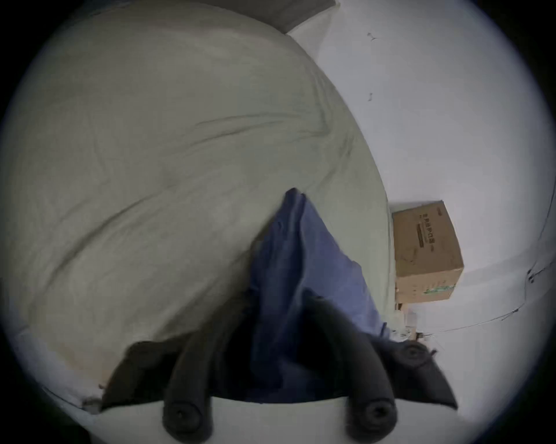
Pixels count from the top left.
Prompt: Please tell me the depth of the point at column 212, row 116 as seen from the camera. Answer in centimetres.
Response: 10.4 centimetres

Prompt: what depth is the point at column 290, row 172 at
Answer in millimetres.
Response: 161 millimetres

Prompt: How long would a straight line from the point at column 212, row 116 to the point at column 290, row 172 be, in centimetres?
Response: 9.1 centimetres

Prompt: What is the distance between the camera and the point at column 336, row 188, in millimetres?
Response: 247 millimetres

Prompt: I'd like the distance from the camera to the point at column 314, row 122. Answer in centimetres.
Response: 25.3 centimetres

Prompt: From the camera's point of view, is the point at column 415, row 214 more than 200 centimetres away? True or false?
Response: false

